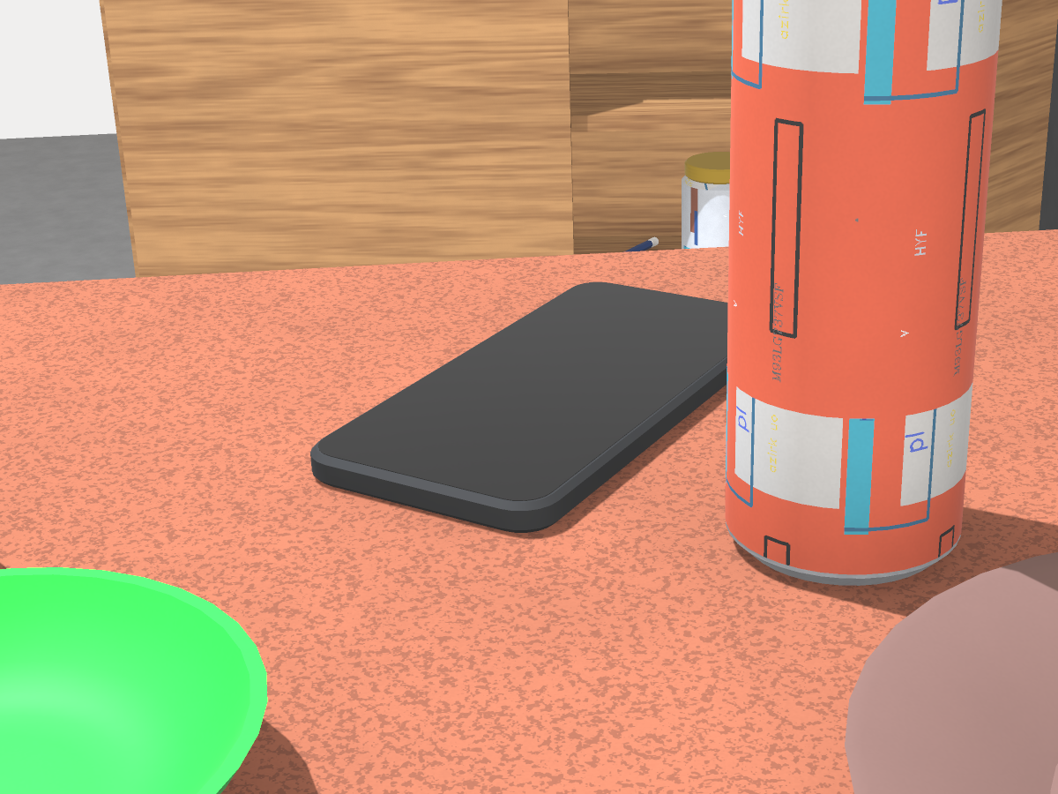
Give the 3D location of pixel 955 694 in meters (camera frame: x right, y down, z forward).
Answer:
(0.077, 0.054, 0.304)

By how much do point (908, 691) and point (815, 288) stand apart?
8.3cm

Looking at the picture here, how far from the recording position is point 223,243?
5.492 feet

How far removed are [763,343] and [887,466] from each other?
0.04 metres

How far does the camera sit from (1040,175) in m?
1.60

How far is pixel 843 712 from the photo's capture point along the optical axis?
32.2 centimetres

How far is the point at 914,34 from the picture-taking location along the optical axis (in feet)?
1.03

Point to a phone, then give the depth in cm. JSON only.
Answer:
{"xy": [537, 408], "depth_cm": 43.9}

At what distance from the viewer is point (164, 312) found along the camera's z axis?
1.771ft

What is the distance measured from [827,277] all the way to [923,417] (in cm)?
3.8

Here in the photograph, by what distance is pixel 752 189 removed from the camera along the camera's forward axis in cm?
34.1

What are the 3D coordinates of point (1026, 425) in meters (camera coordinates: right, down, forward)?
(0.130, 0.007, 0.439)

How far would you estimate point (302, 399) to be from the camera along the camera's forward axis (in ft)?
1.55

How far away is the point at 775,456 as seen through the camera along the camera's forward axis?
1.172 ft

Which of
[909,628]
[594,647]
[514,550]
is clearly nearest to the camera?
[909,628]

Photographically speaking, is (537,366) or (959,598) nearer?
(959,598)

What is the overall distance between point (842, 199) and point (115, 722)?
0.564ft

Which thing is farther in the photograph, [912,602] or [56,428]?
[56,428]
